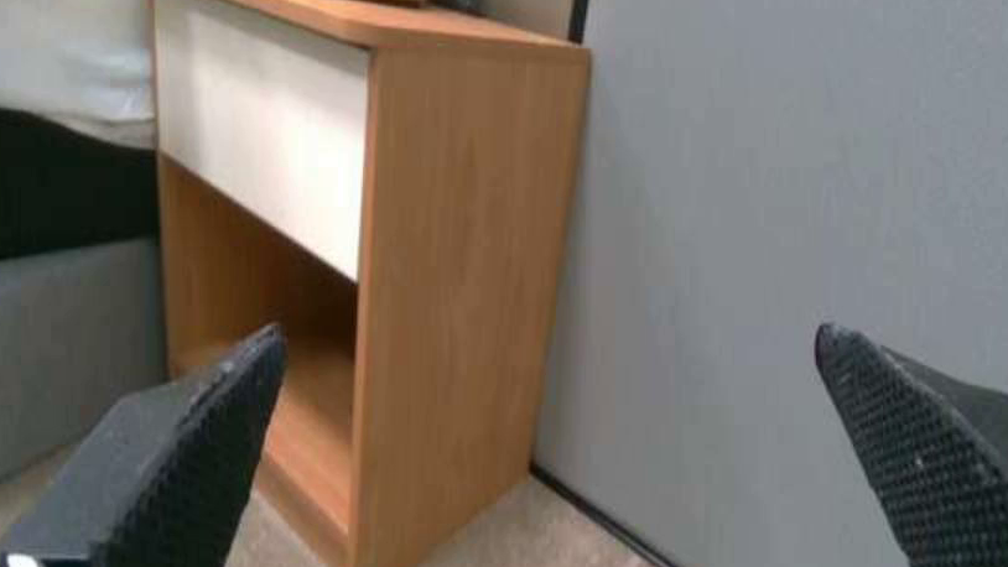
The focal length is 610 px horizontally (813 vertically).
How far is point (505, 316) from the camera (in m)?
0.699
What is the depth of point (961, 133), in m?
0.464
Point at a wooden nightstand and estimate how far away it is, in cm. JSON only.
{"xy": [460, 201], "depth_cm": 56.9}
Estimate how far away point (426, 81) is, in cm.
49.1
